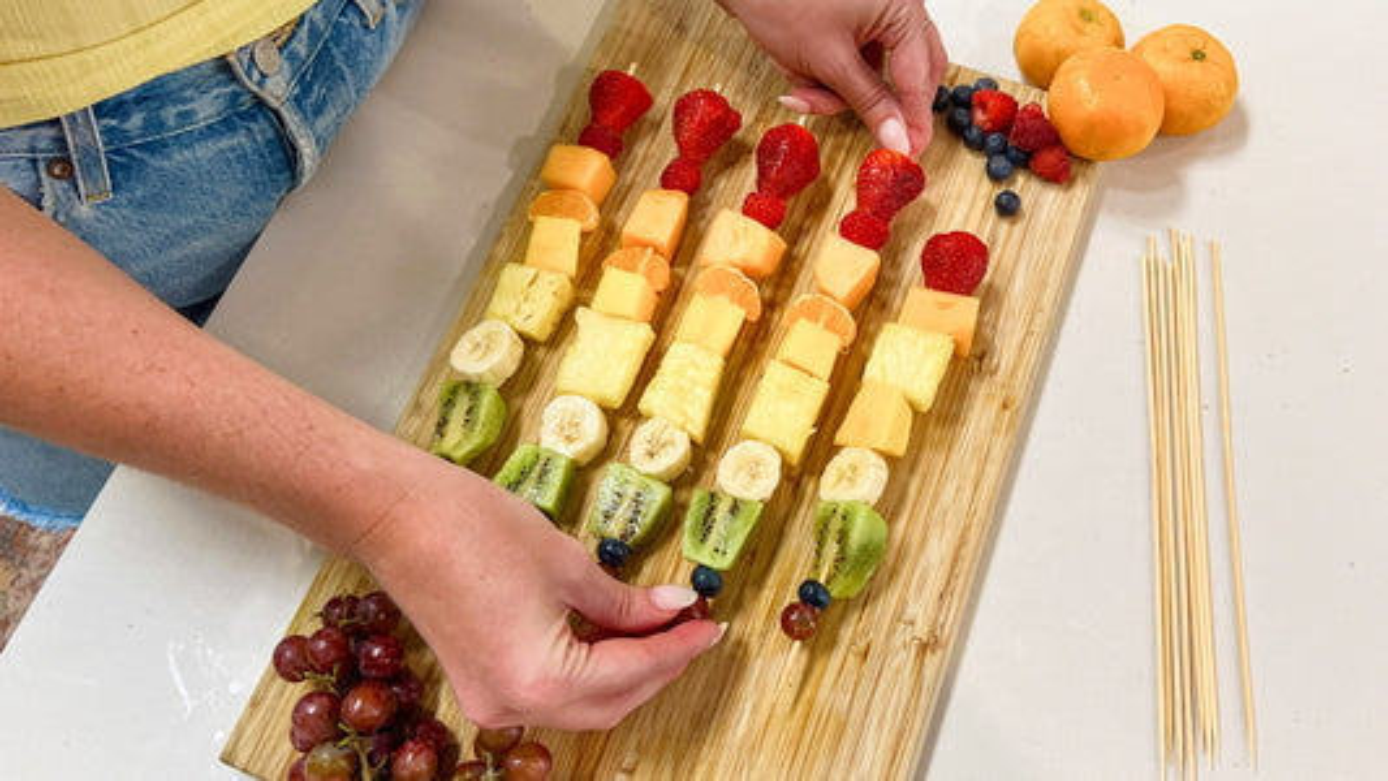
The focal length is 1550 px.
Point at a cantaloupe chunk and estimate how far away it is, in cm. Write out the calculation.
Location: (740, 246)
Endpoints: (704, 235), (785, 253)
Size in the image = sqrt((785 - 704)**2 + (253 - 235)**2) = 83 px
Actual size ~ 4.7 cm
Distance = focal length * actual size / size in the image = 1550 * 4.7 / 83 = 87.8 cm
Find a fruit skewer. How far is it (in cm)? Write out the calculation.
Location: (886, 425)
Endpoints: (798, 639), (964, 232)
Size in the image = sqrt((964 - 798)**2 + (639 - 232)**2) = 440 px
Actual size ~ 23.9 cm
Distance = focal length * actual size / size in the image = 1550 * 23.9 / 440 = 84.2 cm
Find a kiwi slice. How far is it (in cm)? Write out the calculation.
Location: (847, 545)
Endpoints: (842, 597), (852, 503)
Size in the image = sqrt((852 - 842)**2 + (597 - 503)**2) = 95 px
Actual size ~ 5.0 cm
Distance = focal length * actual size / size in the image = 1550 * 5.0 / 95 = 81.6 cm
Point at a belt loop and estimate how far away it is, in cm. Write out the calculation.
Location: (87, 154)
Endpoints: (76, 110), (97, 199)
Size in the image = sqrt((97 - 76)**2 + (199 - 110)**2) = 91 px
Actual size ~ 4.3 cm
Distance = focal length * actual size / size in the image = 1550 * 4.3 / 91 = 73.2 cm
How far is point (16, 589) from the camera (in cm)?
119.2
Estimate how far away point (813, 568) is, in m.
0.826
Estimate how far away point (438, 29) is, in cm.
96.9
